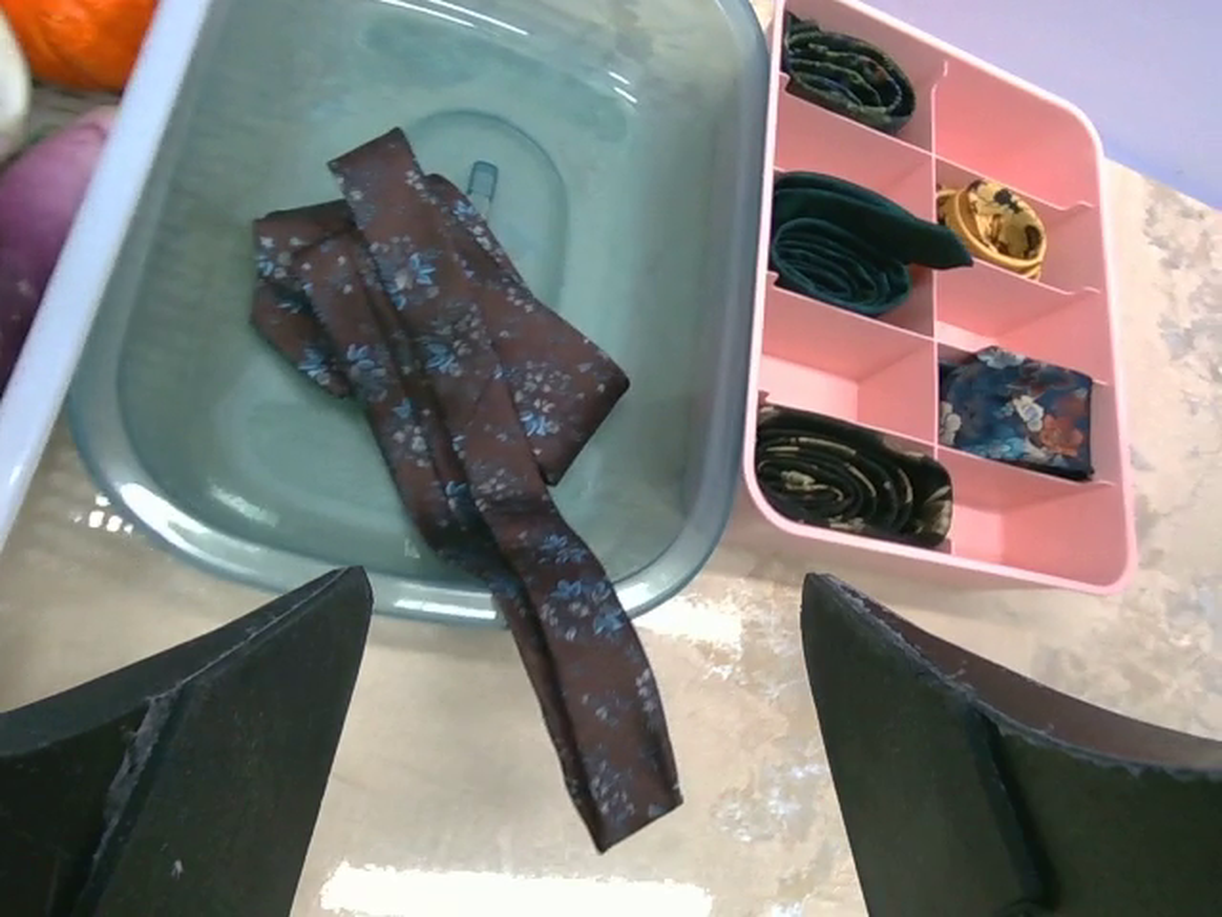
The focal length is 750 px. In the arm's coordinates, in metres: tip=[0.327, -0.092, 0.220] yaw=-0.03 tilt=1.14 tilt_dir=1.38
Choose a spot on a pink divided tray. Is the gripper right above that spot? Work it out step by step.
Pink divided tray: pixel (1098, 564)
Spot straight below the gripper: (474, 624)
Error right in the picture ≈ 0.334 m
Error up in the picture ≈ 0.039 m
Picture right, in the arm's axes = (cos(yaw), sin(yaw)) = (cos(-0.03), sin(-0.03)) = (1.000, -0.030)
Picture up, in the arm's axes = (-sin(yaw), cos(yaw)) = (0.030, 1.000)
Move = error right · picture right + error up · picture up = 0.334 · (1.000, -0.030) + 0.039 · (0.030, 1.000) = (0.335, 0.029) m
New position = tip + move = (0.327, -0.092) + (0.335, 0.029) = (0.662, -0.063) m
Distance to move = √(0.335² + 0.029²) = 0.336 m
Lined up (within 0.02 m)? 0.336 ≥ 0.02, so no
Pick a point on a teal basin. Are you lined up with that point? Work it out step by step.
Teal basin: pixel (174, 251)
Spot straight below the gripper: (474, 624)
Error right in the picture ≈ -0.131 m
Error up in the picture ≈ 0.162 m
Picture right, in the arm's axes = (cos(yaw), sin(yaw)) = (cos(-0.03), sin(-0.03)) = (1.000, -0.030)
Picture up, in the arm's axes = (-sin(yaw), cos(yaw)) = (0.030, 1.000)
Move = error right · picture right + error up · picture up = -0.131 · (1.000, -0.030) + 0.162 · (0.030, 1.000) = (-0.126, 0.166) m
New position = tip + move = (0.327, -0.092) + (-0.126, 0.166) = (0.201, 0.074) m
Distance to move = √((-0.126)² + 0.166²) = 0.208 m
Lined up (within 0.02 m)? 0.208 ≥ 0.02, so no
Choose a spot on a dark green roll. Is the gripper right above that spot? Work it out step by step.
Dark green roll: pixel (841, 239)
Spot straight below the gripper: (474, 624)
Error right in the picture ≈ 0.178 m
Error up in the picture ≈ 0.198 m
Picture right, in the arm's axes = (cos(yaw), sin(yaw)) = (cos(-0.03), sin(-0.03)) = (1.000, -0.030)
Picture up, in the arm's axes = (-sin(yaw), cos(yaw)) = (0.030, 1.000)
Move = error right · picture right + error up · picture up = 0.178 · (1.000, -0.030) + 0.198 · (0.030, 1.000) = (0.184, 0.193) m
New position = tip + move = (0.327, -0.092) + (0.184, 0.193) = (0.511, 0.101) m
Distance to move = √(0.184² + 0.193²) = 0.267 m
Lined up (within 0.02 m)? 0.267 ≥ 0.02, so no
